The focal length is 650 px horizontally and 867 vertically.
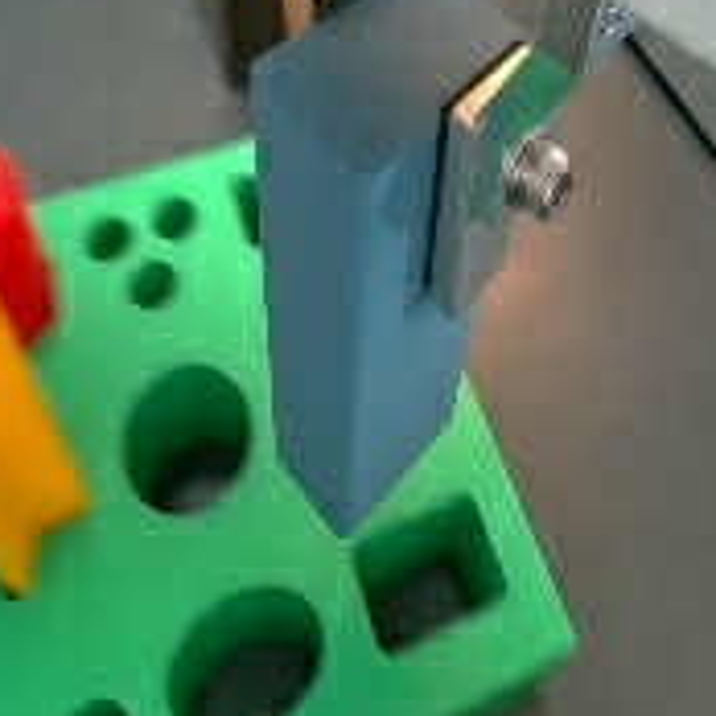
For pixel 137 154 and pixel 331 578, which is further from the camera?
pixel 137 154

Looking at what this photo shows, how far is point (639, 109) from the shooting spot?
442 millimetres

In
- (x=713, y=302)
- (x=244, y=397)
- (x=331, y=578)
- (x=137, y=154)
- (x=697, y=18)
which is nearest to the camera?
(x=697, y=18)

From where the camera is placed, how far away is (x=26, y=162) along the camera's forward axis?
1.285ft

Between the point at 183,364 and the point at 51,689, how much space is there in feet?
0.345

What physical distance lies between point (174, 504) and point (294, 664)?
7.9 cm

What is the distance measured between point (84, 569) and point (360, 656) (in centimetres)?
10.4

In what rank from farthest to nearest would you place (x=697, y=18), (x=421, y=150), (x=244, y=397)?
(x=244, y=397)
(x=421, y=150)
(x=697, y=18)

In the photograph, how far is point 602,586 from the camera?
0.296 meters

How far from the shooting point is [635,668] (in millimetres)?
281

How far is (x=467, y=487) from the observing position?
0.851 ft

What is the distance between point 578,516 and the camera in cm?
31.0

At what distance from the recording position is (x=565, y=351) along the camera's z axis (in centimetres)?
35.2

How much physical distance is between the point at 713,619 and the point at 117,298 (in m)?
0.292

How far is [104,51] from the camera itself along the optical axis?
440 mm

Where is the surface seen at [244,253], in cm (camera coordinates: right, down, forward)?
(-5.3, -3.7, 30.5)

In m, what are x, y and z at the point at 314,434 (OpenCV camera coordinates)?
(-0.011, 0.015, 0.166)

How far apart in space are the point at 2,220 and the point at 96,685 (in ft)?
0.436

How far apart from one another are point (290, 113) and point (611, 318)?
0.965 ft

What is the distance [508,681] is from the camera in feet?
0.751

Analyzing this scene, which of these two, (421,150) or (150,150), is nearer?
(421,150)

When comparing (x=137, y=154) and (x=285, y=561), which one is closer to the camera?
(x=285, y=561)

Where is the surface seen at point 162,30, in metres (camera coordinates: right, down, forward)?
(-0.139, -0.175, 0.453)
